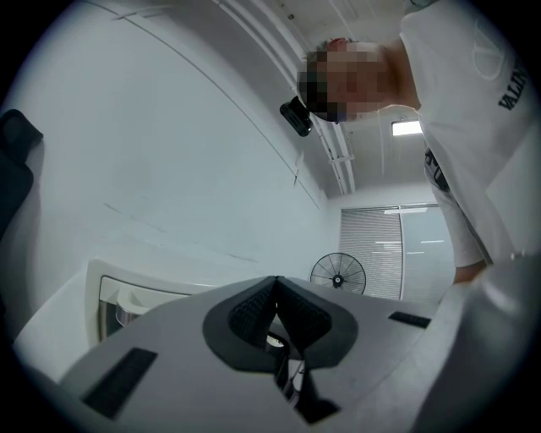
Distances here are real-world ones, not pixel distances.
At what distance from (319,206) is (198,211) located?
1956mm

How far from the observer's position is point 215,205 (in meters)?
0.75

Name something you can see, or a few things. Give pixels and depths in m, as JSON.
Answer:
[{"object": "standing fan", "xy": [337, 276], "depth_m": 1.597}]

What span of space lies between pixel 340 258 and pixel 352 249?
0.43 m

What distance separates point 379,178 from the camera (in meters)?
2.14

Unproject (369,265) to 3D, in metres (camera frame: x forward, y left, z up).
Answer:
(1.675, -1.533, -0.777)

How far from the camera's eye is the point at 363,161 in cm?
249.0

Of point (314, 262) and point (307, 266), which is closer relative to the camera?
point (307, 266)

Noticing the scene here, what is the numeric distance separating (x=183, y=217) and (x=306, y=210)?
4.905 feet

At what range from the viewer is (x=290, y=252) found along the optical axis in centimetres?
137.2

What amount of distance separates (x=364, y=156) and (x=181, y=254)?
3.51 m

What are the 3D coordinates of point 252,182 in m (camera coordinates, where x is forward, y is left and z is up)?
(1.004, 0.171, 0.277)

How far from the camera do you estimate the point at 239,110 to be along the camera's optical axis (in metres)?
0.91

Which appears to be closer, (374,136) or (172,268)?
(172,268)

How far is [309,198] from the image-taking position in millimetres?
1867

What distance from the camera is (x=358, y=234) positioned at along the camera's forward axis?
6.510 feet

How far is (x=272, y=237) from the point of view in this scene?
45.60 inches

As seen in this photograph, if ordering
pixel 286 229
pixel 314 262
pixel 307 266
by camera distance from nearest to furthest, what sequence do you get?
pixel 286 229, pixel 307 266, pixel 314 262
